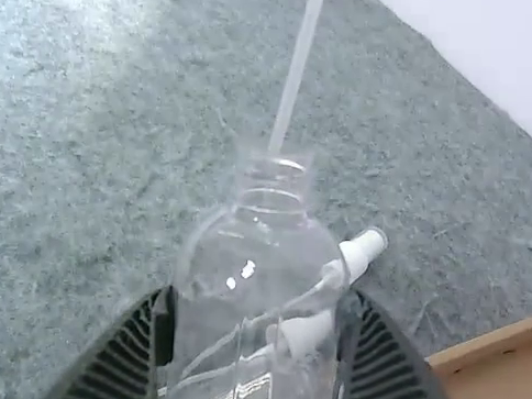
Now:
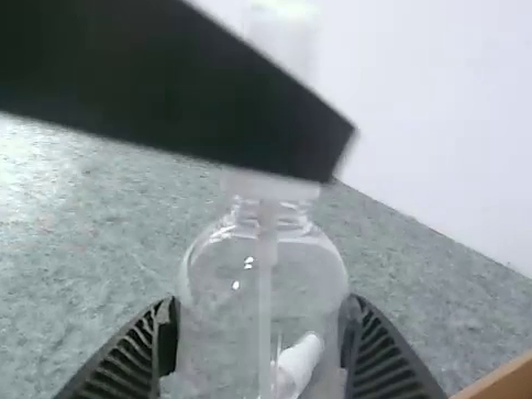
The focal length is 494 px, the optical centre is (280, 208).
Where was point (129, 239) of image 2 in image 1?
[212, 88]
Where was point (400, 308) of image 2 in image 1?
[467, 214]
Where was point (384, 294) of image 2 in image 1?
[454, 194]
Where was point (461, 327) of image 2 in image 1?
[521, 245]
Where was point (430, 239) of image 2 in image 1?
[518, 141]
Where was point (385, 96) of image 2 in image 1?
out of view
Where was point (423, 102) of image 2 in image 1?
out of view
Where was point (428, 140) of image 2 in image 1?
out of view
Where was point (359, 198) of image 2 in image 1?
[455, 79]
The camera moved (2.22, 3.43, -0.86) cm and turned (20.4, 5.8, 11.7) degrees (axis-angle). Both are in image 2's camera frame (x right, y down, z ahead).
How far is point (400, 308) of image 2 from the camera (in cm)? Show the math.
In image 1: (467, 214)
Lens distortion: small
Without the rotation = (467, 214) rotated by (-20.4, -5.8, -11.7) degrees = (436, 359)
Disparity in y = 359 − 308 = 51 px
Pixels from centre = 359 − 208 = 151 px
Depth = (focal length × move down − pixels from centre × move ahead) ÷ disparity = (494 × 3.43 − 151 × (-0.86)) ÷ 51 = (1694.42 − (-129.86)) ÷ 51 = 1824.28 ÷ 51 = 35.8 cm
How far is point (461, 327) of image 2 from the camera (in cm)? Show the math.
In image 1: (521, 245)
Lens distortion: small
Without the rotation = (521, 245) rotated by (-20.4, -5.8, -11.7) degrees = (498, 379)
Disparity in y = 379 − 327 = 52 px
Pixels from centre = 379 − 208 = 171 px
Depth = (focal length × move down − pixels from centre × move ahead) ÷ disparity = (494 × 3.43 − 171 × (-0.86)) ÷ 52 = (1694.42 − (-147.06)) ÷ 52 = 1841.48 ÷ 52 = 35.4 cm
